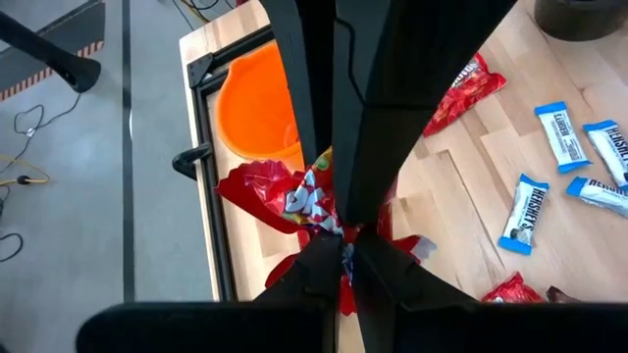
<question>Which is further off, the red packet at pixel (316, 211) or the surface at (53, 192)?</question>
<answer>surface at (53, 192)</answer>
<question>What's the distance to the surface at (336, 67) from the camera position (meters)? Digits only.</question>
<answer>0.07</answer>
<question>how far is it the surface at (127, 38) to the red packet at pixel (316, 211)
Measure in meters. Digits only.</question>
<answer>2.82</answer>
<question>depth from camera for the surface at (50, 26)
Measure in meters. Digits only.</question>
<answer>2.79</answer>
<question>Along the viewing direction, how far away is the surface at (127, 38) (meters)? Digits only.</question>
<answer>2.31</answer>
